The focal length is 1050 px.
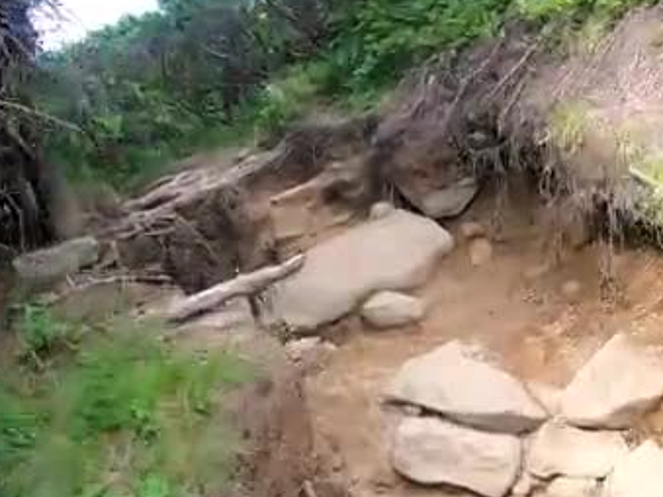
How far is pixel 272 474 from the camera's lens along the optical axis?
3486mm

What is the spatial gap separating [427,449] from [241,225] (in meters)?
1.94

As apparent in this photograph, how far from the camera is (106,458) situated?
3.22 m

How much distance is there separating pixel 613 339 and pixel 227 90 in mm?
3653

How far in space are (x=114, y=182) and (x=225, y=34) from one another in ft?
4.84

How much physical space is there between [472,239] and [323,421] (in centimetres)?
131

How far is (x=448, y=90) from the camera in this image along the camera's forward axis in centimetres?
520

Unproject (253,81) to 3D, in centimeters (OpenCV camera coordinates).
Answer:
(-52, -110, 694)

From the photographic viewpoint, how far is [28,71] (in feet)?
14.9

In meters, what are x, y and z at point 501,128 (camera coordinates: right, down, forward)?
(0.78, -0.55, 4.85)

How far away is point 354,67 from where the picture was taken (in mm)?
6014

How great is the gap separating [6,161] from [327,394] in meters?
1.97

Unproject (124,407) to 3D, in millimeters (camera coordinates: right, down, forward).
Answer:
(-672, 517, 3393)

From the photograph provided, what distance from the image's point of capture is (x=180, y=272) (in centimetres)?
527

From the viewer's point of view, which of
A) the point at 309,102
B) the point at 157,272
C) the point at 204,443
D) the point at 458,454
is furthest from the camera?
the point at 309,102

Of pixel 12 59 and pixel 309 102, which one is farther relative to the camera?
pixel 309 102

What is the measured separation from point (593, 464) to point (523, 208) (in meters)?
1.43

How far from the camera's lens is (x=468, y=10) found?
17.8 feet

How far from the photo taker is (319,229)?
5.46 meters

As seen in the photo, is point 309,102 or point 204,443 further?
point 309,102

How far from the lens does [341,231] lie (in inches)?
213

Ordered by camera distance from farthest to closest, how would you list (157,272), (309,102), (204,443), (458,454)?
(309,102), (157,272), (458,454), (204,443)

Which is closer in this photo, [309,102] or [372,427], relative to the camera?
[372,427]
